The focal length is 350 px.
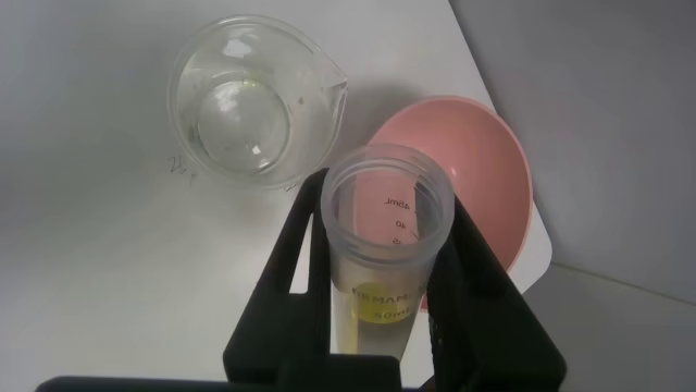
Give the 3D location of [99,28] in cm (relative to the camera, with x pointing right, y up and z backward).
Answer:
(-16.0, 11.1, -22.7)

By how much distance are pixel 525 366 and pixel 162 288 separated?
0.254 meters

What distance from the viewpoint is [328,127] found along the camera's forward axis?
0.285 metres

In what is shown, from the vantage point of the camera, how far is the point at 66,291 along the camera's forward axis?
0.233 meters

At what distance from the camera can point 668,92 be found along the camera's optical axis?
0.707ft

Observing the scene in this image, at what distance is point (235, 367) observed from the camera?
0.063m

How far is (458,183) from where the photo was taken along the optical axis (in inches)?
11.83

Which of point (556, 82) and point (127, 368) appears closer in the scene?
point (127, 368)

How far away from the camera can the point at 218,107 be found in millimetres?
254

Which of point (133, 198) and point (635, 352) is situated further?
point (635, 352)

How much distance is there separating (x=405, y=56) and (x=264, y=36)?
0.390 feet

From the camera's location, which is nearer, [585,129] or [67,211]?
[67,211]

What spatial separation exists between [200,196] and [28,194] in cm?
10.1

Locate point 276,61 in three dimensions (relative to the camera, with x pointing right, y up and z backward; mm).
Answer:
(-52, 105, -267)

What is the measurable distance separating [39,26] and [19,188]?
3.99 inches

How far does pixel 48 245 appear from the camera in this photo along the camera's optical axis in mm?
227

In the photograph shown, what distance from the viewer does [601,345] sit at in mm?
389

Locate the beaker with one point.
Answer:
[245, 103]

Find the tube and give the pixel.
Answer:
[387, 235]
